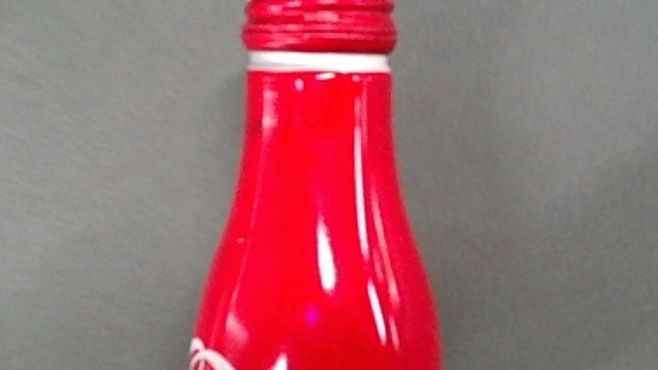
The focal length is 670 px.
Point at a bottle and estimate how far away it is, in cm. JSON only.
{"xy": [315, 350], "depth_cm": 10.6}
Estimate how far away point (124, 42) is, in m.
0.173
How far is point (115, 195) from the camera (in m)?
0.180
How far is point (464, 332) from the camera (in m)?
0.191
